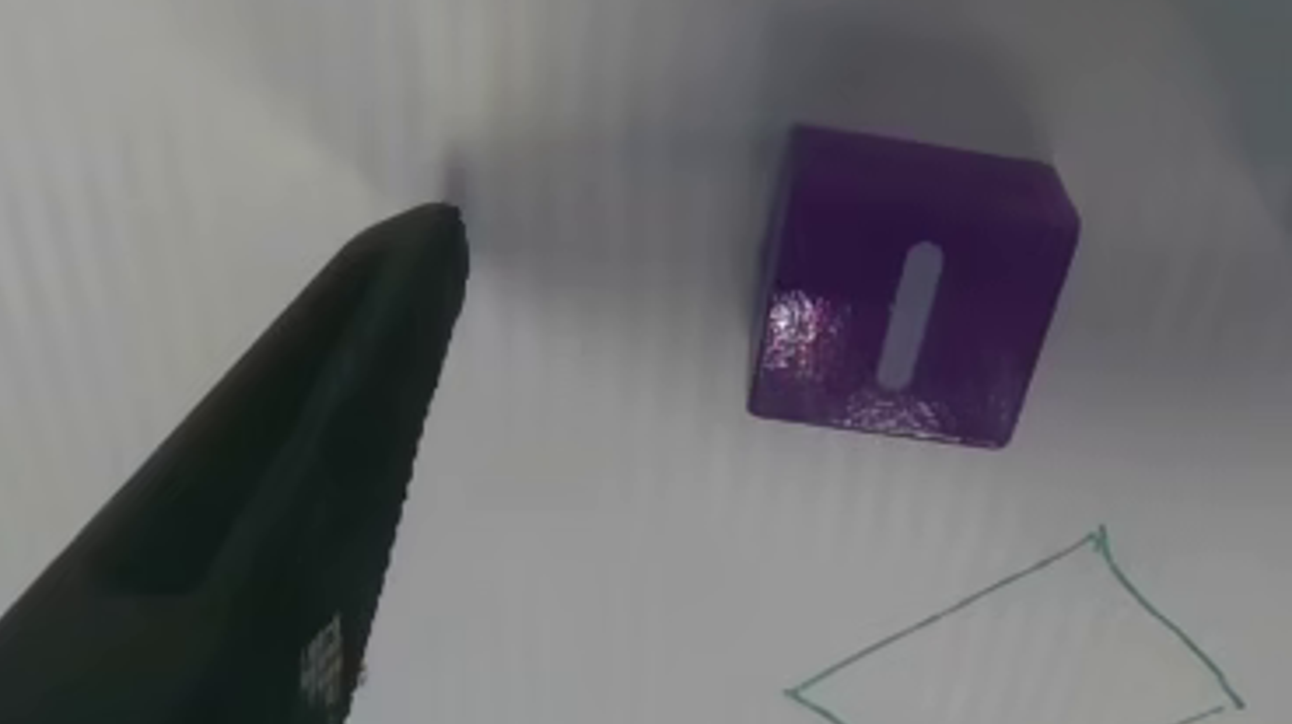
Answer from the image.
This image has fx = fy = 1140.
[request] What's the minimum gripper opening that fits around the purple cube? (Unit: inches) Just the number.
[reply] 1.2
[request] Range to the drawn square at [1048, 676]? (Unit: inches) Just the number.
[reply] 6.7
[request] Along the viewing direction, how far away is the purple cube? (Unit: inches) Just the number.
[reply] 4.5
